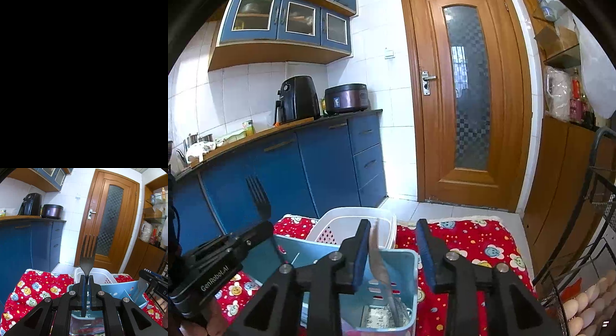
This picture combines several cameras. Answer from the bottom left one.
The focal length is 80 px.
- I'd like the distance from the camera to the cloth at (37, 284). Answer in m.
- about 0.244 metres
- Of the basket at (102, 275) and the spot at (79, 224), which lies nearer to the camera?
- the basket at (102, 275)
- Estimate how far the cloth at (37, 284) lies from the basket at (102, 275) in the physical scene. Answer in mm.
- about 250 millimetres
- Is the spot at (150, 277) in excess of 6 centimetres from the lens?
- yep
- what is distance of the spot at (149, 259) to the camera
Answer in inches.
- about 27.1 inches
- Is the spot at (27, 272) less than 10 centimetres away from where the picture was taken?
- nope
